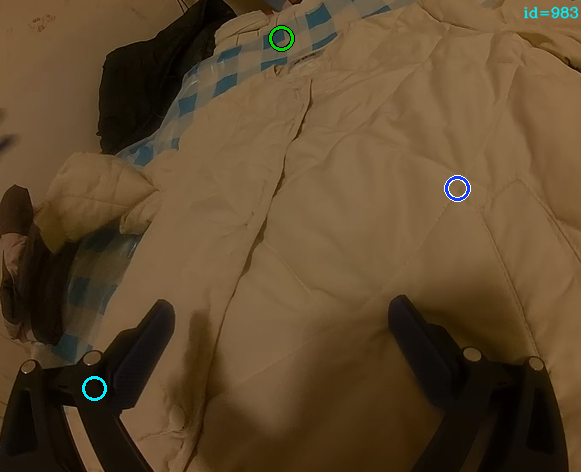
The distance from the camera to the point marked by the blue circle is 112 mm.
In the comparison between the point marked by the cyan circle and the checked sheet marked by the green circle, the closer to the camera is the point marked by the cyan circle.
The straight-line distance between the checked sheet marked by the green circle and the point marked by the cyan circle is 609 mm.
